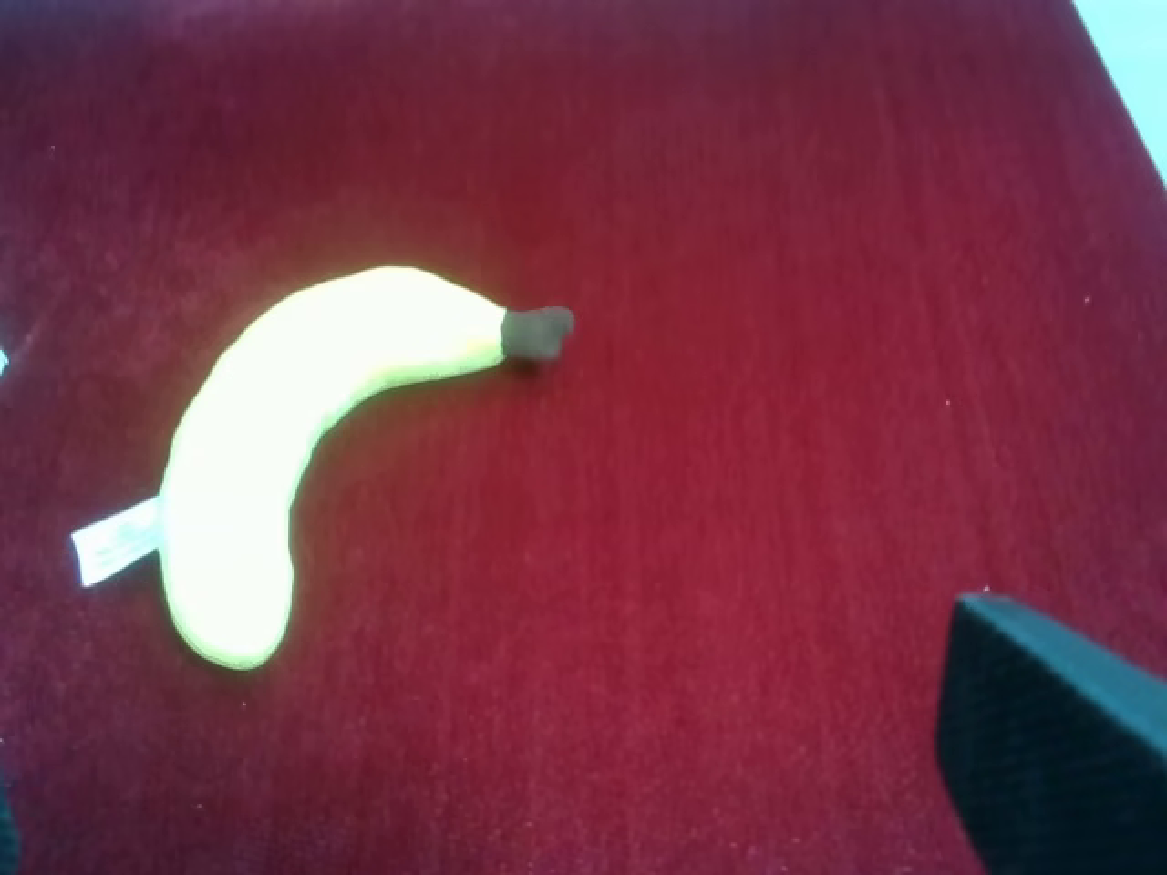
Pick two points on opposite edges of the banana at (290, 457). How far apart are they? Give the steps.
True size ≈ 15.4 cm
Endpoints: (165, 589), (456, 285)
Size in pixels = √((456 - 165)² + (589 - 285)²) = 421 px
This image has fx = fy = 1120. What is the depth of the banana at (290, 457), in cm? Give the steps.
Distance = focal length × true size / size in pixels = 1120 × 15.4 / 421 = 41.0 cm
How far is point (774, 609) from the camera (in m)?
0.379
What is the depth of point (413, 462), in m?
0.412
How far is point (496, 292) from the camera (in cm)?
45.7
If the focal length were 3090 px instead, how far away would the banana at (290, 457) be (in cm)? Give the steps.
Distance = focal length × true size / size in pixels = 3090 × 15.4 / 421 = 113.0 cm
